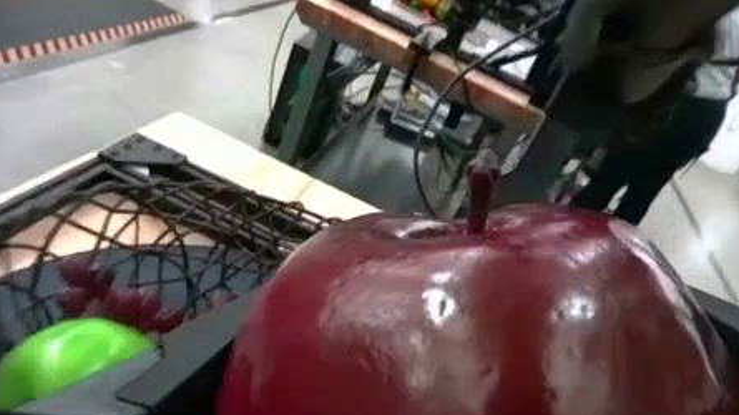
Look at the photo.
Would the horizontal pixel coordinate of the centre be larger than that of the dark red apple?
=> No.
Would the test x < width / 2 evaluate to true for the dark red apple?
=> No.
